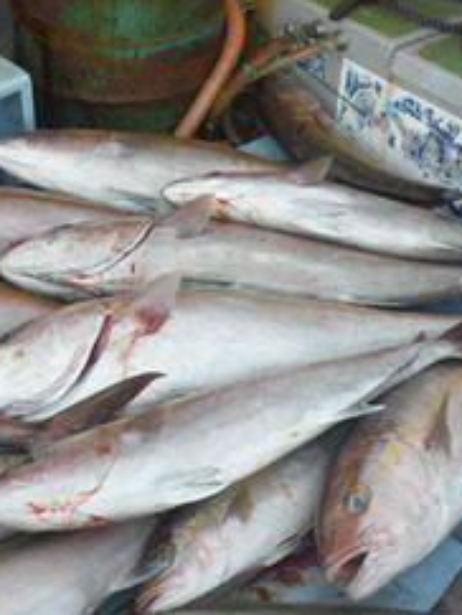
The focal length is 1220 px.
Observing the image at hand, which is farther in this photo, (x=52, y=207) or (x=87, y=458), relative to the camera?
(x=52, y=207)

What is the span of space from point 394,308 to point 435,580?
3.00ft

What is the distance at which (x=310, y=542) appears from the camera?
3104 millimetres

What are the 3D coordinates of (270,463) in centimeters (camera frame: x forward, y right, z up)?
(307, 9, -38)

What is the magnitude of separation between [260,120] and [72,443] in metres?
2.20

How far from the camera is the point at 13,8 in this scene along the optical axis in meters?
4.57

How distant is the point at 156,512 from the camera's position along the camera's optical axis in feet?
9.56

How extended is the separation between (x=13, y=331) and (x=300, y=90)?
1773 millimetres

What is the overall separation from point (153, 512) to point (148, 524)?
9 centimetres

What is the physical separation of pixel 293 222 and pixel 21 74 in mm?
1126

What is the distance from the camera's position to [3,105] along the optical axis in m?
4.30

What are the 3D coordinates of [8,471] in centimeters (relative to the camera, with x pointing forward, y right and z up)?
(289, -52, -38)

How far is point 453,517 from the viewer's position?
120 inches

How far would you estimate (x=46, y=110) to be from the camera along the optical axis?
4.66 metres

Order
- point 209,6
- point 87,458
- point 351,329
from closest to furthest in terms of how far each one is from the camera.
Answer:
point 87,458 → point 351,329 → point 209,6

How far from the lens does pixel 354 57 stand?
14.6ft

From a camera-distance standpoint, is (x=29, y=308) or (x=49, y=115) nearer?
(x=29, y=308)

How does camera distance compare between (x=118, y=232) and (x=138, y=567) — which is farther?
(x=118, y=232)

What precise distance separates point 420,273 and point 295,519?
987 millimetres

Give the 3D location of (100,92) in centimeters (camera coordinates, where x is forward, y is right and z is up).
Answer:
(448, -49, 80)

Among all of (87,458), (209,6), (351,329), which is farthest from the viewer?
(209,6)

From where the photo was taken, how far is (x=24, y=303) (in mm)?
3509

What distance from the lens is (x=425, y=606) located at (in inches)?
117
